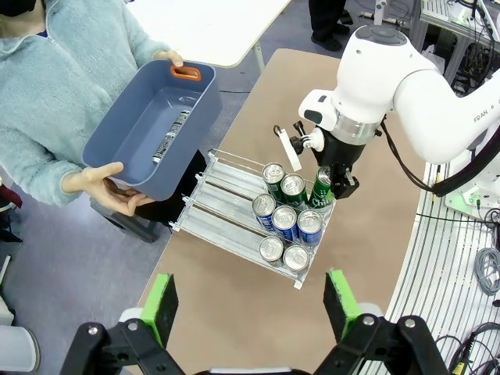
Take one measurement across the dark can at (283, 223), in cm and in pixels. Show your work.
True size ~ 4.8 cm
Edge pixels: (273, 224), (296, 222)
Apparent size = sqrt((296 - 273)**2 + (224 - 222)**2) = 23 px
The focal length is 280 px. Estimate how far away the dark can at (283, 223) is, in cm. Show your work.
Depth = focal length * true size / apparent size = 280 * 4.8 / 23 = 58.4 cm
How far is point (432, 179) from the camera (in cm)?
81.0
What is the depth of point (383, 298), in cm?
58.9
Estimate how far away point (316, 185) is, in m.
0.56
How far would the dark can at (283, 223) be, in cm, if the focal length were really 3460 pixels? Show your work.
Depth = focal length * true size / apparent size = 3460 * 4.8 / 23 = 722.1 cm
